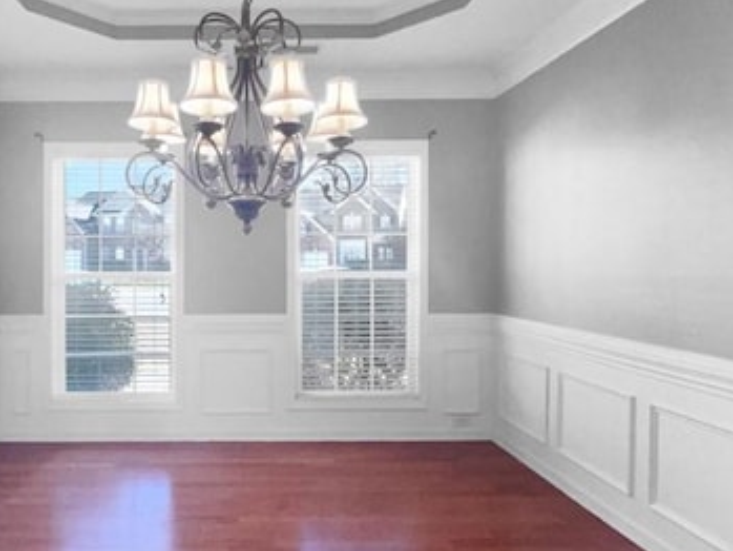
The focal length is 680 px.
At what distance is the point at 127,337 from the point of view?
4783 mm

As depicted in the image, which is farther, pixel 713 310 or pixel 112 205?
pixel 112 205

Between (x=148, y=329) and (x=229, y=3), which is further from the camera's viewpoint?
(x=148, y=329)

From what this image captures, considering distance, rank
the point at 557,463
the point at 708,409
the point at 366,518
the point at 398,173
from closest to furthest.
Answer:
the point at 708,409 → the point at 366,518 → the point at 557,463 → the point at 398,173

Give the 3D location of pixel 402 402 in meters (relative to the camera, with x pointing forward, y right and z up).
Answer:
(5.05, 0.23, -0.93)

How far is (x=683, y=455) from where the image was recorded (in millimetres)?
3038

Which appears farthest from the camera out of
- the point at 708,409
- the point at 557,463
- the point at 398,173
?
the point at 398,173

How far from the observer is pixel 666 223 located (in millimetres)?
3180

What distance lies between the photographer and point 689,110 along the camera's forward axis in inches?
120

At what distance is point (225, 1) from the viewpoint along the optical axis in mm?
3798

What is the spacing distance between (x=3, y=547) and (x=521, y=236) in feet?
11.6

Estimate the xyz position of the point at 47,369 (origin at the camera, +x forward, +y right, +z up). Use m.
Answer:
(4.59, -2.30, -0.67)

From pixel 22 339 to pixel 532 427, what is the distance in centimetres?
353

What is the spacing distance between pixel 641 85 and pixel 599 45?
469 mm

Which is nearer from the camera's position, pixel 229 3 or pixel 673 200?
pixel 673 200

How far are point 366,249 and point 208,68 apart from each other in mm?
2953

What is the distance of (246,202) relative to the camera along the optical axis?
2620 mm

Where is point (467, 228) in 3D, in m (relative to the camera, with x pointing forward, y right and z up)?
(5.12, 0.69, 0.33)

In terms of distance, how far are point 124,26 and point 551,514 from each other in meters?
3.59

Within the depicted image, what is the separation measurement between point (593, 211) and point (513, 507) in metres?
1.59

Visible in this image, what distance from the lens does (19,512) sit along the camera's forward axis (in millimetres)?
3233

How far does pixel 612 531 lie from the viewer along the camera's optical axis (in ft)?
11.3

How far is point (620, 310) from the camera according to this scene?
351 centimetres
